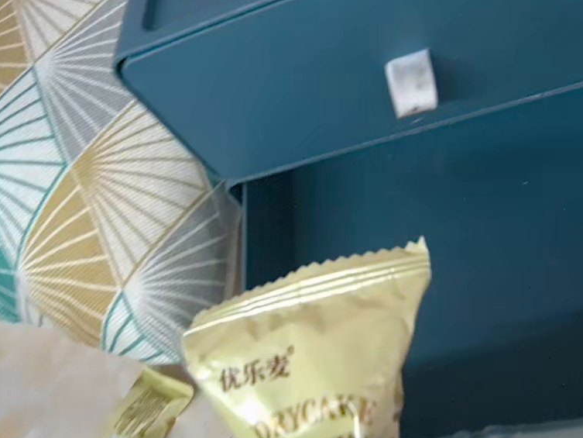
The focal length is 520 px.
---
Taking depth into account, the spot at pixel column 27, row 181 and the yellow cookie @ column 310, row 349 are 28 cm apart.
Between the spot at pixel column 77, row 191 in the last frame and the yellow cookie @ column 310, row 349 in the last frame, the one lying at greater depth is the spot at pixel column 77, row 191 in the last frame.
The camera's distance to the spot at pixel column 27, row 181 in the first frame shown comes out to 33 cm.
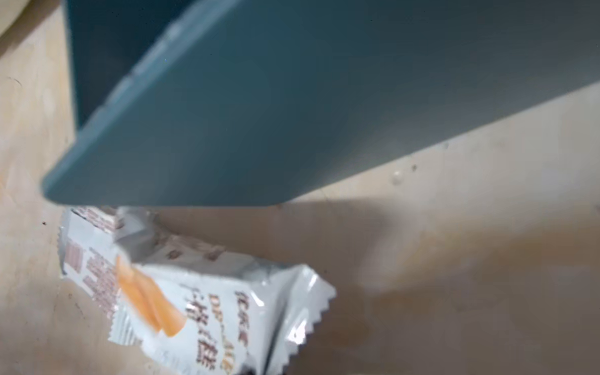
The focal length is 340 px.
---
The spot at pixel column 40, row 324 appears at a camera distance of 20 cm.
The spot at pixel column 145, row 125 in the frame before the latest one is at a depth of 33 cm.
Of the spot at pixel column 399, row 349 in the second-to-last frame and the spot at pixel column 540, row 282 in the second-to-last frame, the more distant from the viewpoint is the spot at pixel column 540, row 282 in the second-to-last frame.
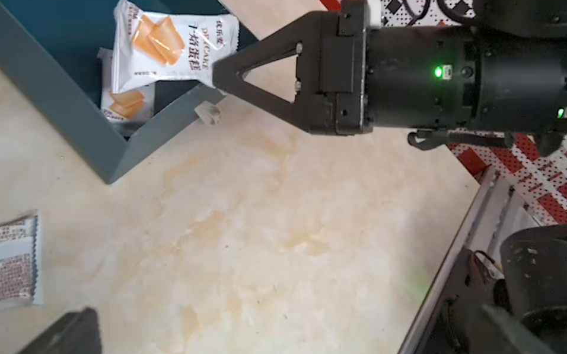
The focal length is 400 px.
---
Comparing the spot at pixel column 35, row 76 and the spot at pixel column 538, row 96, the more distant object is the spot at pixel column 35, row 76.
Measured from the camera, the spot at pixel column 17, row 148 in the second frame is 25 cm away.
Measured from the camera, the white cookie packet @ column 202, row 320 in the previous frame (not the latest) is 9 cm away.
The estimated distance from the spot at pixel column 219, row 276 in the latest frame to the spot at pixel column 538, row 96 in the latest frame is 24 cm.
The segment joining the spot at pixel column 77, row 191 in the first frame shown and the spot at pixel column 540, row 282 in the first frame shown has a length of 26 cm.
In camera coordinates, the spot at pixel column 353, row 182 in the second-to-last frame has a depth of 10 cm.
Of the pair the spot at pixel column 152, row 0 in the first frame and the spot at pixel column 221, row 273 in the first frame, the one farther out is the spot at pixel column 221, row 273 in the first frame.
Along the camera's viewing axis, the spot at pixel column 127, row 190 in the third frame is 31 cm out.
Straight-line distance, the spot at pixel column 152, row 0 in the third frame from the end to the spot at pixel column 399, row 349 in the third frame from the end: 15 cm.
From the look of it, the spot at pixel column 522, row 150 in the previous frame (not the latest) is 8 cm from the camera.
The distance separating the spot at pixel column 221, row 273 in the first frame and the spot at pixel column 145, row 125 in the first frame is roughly 10 cm.
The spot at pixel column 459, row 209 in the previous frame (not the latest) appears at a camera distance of 8 cm.
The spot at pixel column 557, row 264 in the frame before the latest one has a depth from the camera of 7 cm.
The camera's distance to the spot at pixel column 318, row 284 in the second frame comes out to 8 cm.
